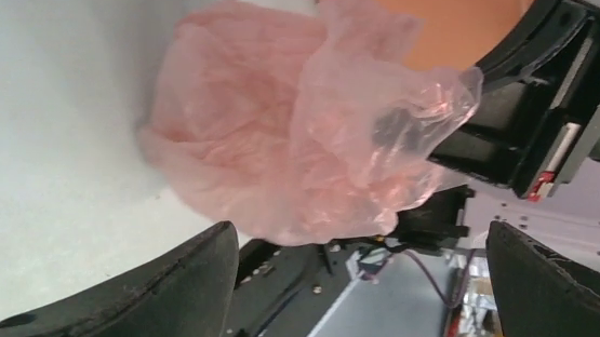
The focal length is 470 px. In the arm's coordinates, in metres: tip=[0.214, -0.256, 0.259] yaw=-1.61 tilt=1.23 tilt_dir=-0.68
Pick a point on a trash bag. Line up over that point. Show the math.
Trash bag: pixel (297, 125)
Spot straight below the gripper: (6, 200)
Offset right in the image ≈ 0.084 m
Offset up in the image ≈ 0.043 m
Image right, in the arm's axes = (cos(yaw), sin(yaw)) = (cos(-1.61), sin(-1.61)) = (-0.039, -0.999)
Image up, in the arm's axes = (-sin(yaw), cos(yaw)) = (0.999, -0.039)
Move = offset right × image right + offset up × image up = 0.084 × (-0.039, -0.999) + 0.043 × (0.999, -0.039) = (0.040, -0.086) m
Target = tip + move = (0.214, -0.256) + (0.040, -0.086) = (0.254, -0.342) m
Length of the move = √(0.040² + (-0.086)²) = 0.095 m
Lined up already (within 0.02 m)? 0.095 ≥ 0.02, so no
